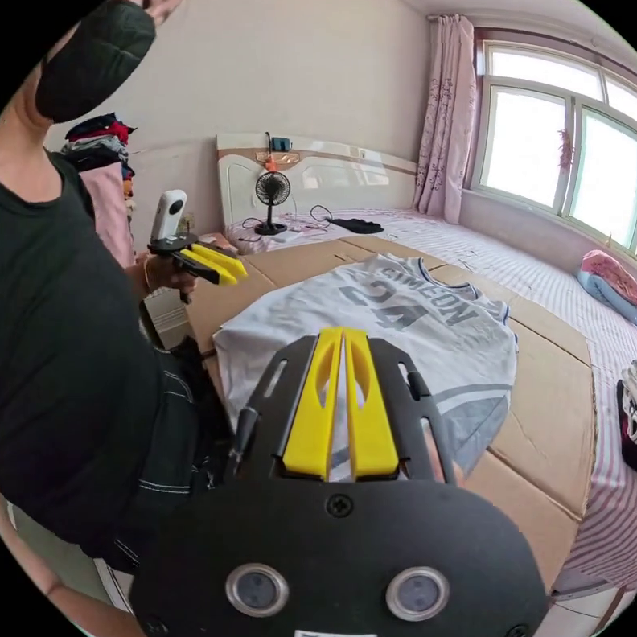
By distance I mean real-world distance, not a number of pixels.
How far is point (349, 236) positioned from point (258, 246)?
45.3cm

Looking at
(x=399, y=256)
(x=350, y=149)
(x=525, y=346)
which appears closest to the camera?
(x=525, y=346)

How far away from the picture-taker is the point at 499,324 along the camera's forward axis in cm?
40.6

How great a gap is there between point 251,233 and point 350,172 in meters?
1.039

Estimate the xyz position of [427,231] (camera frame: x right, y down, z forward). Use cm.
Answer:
(76.7, -64.0, 144.4)

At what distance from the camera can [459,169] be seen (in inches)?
65.18

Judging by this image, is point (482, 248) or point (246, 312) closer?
point (246, 312)

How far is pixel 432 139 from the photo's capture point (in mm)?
1714

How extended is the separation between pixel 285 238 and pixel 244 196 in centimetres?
52.9

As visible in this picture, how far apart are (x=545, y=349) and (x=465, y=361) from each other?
0.314 meters

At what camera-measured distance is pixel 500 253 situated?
1.234 meters

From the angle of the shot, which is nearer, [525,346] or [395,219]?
[525,346]

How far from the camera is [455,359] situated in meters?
0.352

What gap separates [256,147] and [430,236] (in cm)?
125.2

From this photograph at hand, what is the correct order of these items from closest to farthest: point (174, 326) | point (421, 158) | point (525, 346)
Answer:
point (525, 346) < point (174, 326) < point (421, 158)

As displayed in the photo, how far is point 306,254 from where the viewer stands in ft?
2.747

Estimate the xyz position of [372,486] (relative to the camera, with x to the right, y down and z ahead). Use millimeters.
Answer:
(13, 41, 45)

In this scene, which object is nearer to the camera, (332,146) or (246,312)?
(246,312)

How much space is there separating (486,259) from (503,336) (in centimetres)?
96.2

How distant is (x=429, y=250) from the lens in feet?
3.425

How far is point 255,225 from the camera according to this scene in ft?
3.713

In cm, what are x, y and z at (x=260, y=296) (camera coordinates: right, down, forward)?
(-14.4, -5.5, 55.0)

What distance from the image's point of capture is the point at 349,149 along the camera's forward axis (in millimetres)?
1496
